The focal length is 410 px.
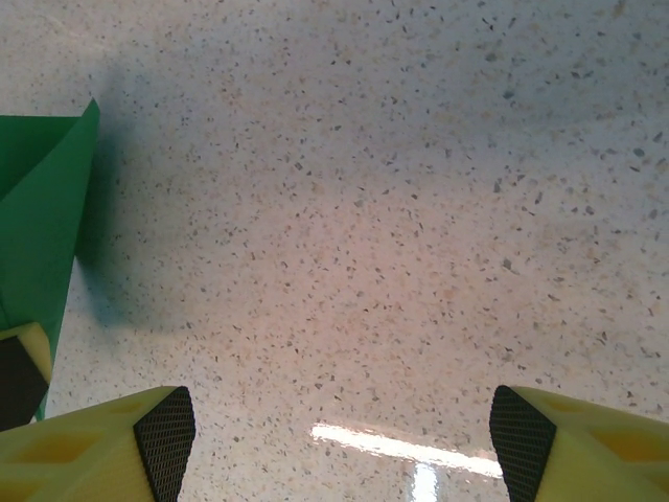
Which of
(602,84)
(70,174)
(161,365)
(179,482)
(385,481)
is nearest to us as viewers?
(179,482)

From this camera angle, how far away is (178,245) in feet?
0.849

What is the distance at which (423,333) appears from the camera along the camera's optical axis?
183mm

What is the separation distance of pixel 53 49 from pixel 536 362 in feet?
1.311

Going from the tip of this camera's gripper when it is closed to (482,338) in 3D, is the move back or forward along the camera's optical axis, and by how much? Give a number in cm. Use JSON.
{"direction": "forward", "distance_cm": 7.8}

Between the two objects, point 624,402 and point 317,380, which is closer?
point 624,402

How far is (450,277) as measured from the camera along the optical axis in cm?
17.7

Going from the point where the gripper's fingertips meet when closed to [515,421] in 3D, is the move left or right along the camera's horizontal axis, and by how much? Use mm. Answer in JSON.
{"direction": "right", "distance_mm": 34}

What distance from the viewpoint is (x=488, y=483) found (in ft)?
0.562

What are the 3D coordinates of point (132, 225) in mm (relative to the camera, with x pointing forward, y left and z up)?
(281, 141, 21)

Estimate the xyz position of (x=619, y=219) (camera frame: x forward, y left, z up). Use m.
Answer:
(0.146, -0.102, 0.013)

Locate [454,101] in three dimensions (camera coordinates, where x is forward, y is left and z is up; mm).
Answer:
(173, -50, 65)

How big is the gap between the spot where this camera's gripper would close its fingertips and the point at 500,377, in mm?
101

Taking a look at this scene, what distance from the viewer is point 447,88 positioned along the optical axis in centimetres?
17.4

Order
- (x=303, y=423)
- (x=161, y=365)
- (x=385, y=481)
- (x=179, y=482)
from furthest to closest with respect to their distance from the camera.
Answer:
(x=161, y=365)
(x=303, y=423)
(x=385, y=481)
(x=179, y=482)

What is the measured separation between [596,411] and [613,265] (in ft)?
0.309

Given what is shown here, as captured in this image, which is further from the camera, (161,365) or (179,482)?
(161,365)

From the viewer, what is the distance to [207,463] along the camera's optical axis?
0.829ft

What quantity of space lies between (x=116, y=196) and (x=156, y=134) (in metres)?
0.058

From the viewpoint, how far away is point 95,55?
294 mm

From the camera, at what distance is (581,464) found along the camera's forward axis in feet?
0.198

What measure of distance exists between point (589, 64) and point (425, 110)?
2.43 inches

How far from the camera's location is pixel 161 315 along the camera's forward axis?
10.58 inches

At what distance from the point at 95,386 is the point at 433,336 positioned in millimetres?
268

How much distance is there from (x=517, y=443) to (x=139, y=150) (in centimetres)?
27.9

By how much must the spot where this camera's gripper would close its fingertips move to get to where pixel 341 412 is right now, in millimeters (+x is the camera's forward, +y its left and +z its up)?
(112, -1, -44)
